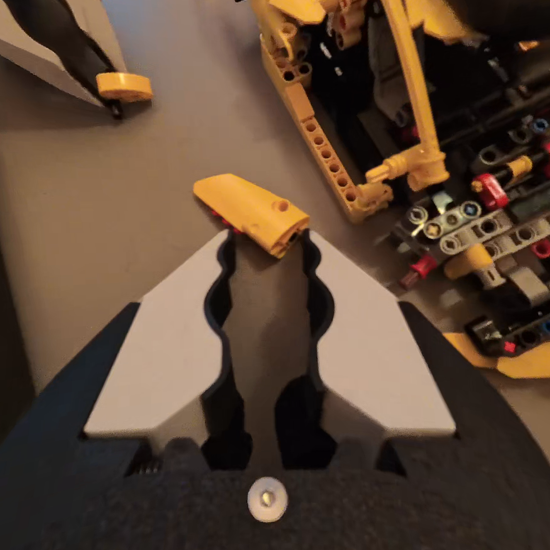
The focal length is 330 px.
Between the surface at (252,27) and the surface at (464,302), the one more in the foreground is the surface at (464,302).
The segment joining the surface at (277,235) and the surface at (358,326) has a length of 66 millimeters.
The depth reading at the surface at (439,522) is 48 millimeters.
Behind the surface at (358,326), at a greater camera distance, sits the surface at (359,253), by 66 millimeters.
